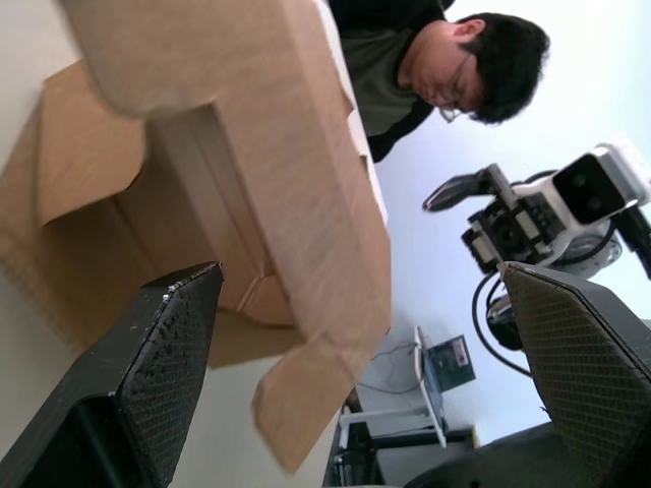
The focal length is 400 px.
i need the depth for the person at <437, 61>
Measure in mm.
888 millimeters
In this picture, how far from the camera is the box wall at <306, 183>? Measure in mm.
95 millimeters
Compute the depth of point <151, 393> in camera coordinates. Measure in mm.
63 millimeters
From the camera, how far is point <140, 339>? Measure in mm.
62 millimeters
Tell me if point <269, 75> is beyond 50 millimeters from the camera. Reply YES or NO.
YES
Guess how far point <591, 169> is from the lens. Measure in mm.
260 millimeters
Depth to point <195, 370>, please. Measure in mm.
82 millimeters
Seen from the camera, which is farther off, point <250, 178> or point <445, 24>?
point <445, 24>
